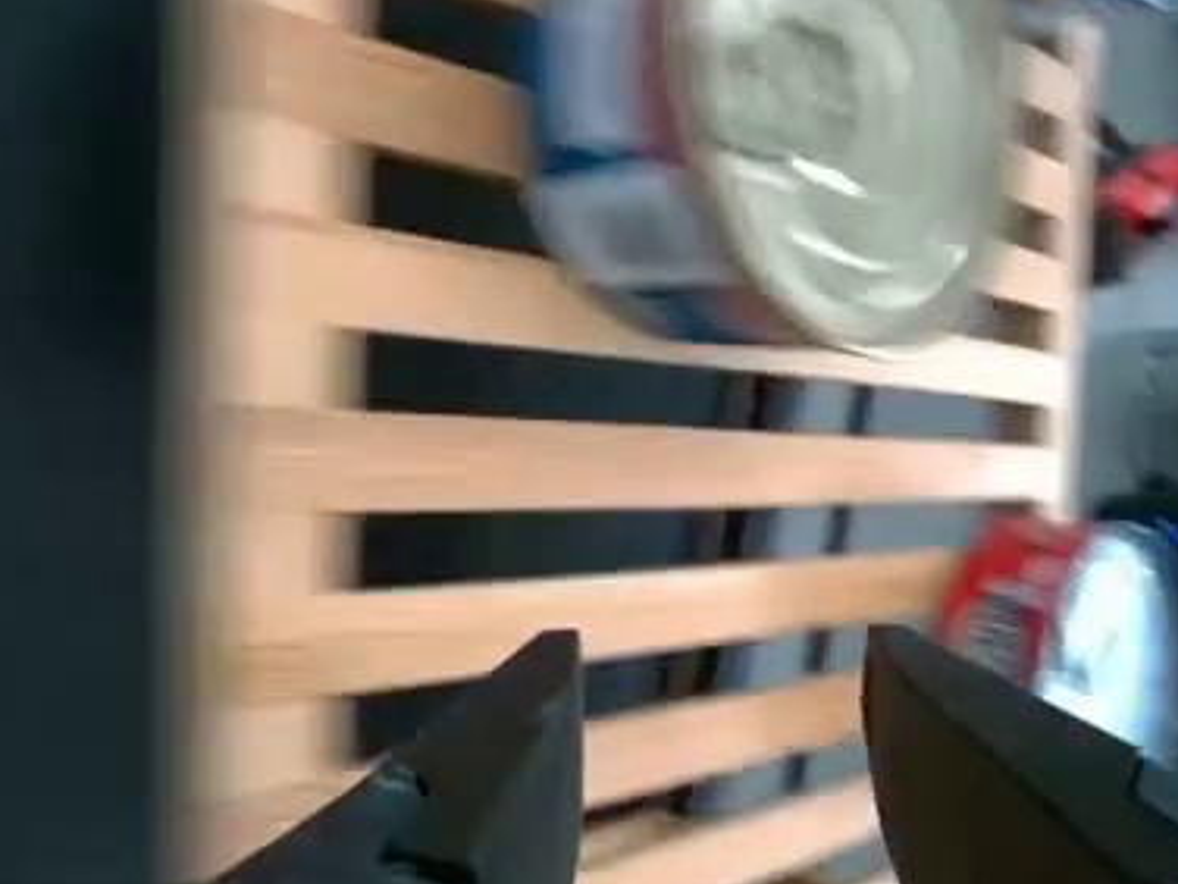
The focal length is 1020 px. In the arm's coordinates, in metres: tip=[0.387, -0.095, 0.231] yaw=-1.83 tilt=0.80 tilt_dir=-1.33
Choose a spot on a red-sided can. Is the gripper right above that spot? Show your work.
Red-sided can: pixel (1066, 597)
Spot straight below the gripper: (401, 625)
Error right in the picture ≈ 0.161 m
Error up in the picture ≈ -0.004 m
Picture right, in the arm's axes = (cos(yaw), sin(yaw)) = (cos(-1.83), sin(-1.83)) = (-0.256, -0.967)
Picture up, in the arm's axes = (-sin(yaw), cos(yaw)) = (0.967, -0.256)
Move = error right · picture right + error up · picture up = 0.161 · (-0.256, -0.967) + (-0.004) · (0.967, -0.256) = (-0.045, -0.155) m
Target = tip + move = (0.387, -0.095) + (-0.045, -0.155) = (0.342, -0.250) m
Distance to move = √((-0.045)² + (-0.155)²) = 0.161 m
Lined up (within 0.02 m)? 0.161 ≥ 0.02, so no
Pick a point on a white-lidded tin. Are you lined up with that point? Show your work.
White-lidded tin: pixel (775, 111)
Spot straight below the gripper: (401, 625)
Error right in the picture ≈ 0.036 m
Error up in the picture ≈ 0.076 m
Picture right, in the arm's axes = (cos(yaw), sin(yaw)) = (cos(-1.83), sin(-1.83)) = (-0.256, -0.967)
Picture up, in the arm's axes = (-sin(yaw), cos(yaw)) = (0.967, -0.256)
Move = error right · picture right + error up · picture up = 0.036 · (-0.256, -0.967) + 0.076 · (0.967, -0.256) = (0.064, -0.054) m
Target = tip + move = (0.387, -0.095) + (0.064, -0.054) = (0.451, -0.149) m
Distance to move = √(0.064² + (-0.054)²) = 0.084 m
Lined up (within 0.02 m)? 0.084 ≥ 0.02, so no
